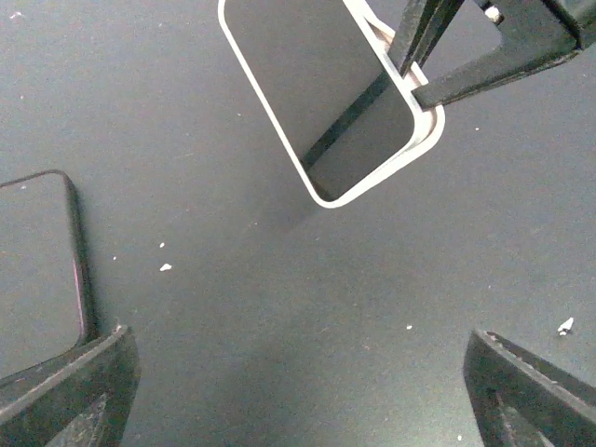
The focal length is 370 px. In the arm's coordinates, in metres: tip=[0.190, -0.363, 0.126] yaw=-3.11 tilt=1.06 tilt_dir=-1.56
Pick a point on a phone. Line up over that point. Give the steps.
Phone: at (44, 281)
Going straight down, the gripper lands at: (296, 418)
Error right in the picture ≈ -0.156 m
Error up in the picture ≈ 0.071 m
Picture right, in the arm's axes = (cos(yaw), sin(yaw)) = (cos(-3.11), sin(-3.11)) = (-1.000, -0.032)
Picture up, in the arm's axes = (-sin(yaw), cos(yaw)) = (0.032, -1.000)
Move = error right × picture right + error up × picture up = -0.156 × (-1.000, -0.032) + 0.071 × (0.032, -1.000) = (0.158, -0.066) m
Goal = tip + move = (0.190, -0.363) + (0.158, -0.066) = (0.348, -0.429) m
Length of the move = √(0.158² + (-0.066)²) = 0.171 m
Lined up to begin with (within 0.02 m)? 0.171 ≥ 0.02, so no
